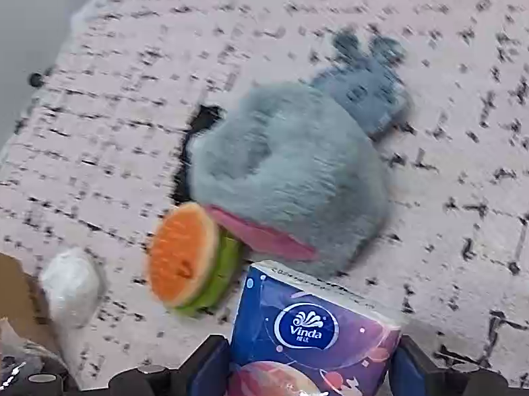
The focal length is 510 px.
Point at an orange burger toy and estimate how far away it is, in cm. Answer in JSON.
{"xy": [191, 260], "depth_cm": 24.4}
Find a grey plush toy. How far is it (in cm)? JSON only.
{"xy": [296, 179], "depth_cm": 19.9}
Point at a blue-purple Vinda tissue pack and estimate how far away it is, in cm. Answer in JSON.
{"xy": [302, 374], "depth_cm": 12.7}
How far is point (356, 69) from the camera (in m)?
0.27
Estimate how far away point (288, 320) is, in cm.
13.0
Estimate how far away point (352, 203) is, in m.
0.21
